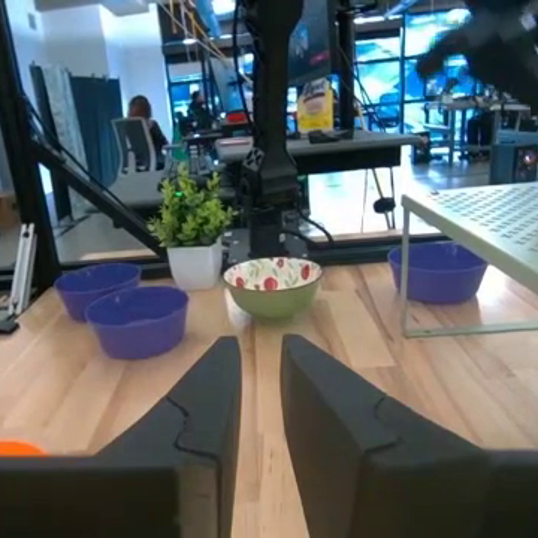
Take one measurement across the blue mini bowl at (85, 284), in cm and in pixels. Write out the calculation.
Physical size: about 11.1 cm
Edge pixels: (64, 302), (132, 265)
Apparent size = sqrt((132 - 64)^2 + (302 - 265)^2) = 77 px
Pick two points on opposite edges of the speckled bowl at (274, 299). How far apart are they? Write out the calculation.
Physical size: about 10.4 cm
Edge pixels: (227, 288), (317, 288)
Apparent size = 317 - 227 = 90 px
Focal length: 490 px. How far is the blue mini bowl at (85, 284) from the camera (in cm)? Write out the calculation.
Depth = focal length * physical size / apparent size = 490 * 11.1 / 77 = 70.6 cm
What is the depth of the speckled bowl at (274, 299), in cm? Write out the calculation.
Depth = focal length * physical size / apparent size = 490 * 10.4 / 90 = 56.6 cm
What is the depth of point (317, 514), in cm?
8.0
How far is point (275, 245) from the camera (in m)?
0.756
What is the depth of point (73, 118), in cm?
374.8
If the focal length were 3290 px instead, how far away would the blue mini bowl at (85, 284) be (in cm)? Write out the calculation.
Depth = focal length * physical size / apparent size = 3290 * 11.1 / 77 = 474.3 cm
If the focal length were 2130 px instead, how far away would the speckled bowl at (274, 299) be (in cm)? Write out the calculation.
Depth = focal length * physical size / apparent size = 2130 * 10.4 / 90 = 246.1 cm
